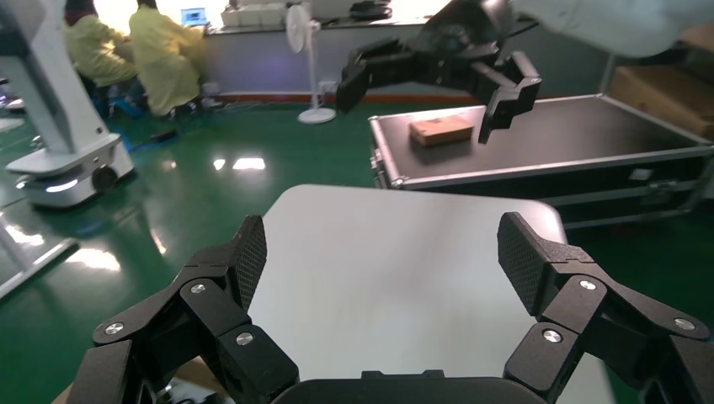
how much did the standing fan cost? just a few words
can't tell from the photo
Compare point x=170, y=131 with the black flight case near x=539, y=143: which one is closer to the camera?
black flight case near x=539, y=143
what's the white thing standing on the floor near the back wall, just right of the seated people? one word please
fan
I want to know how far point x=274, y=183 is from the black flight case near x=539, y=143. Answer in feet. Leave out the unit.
5.0
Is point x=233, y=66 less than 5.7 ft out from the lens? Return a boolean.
False
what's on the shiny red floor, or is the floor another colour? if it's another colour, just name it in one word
green
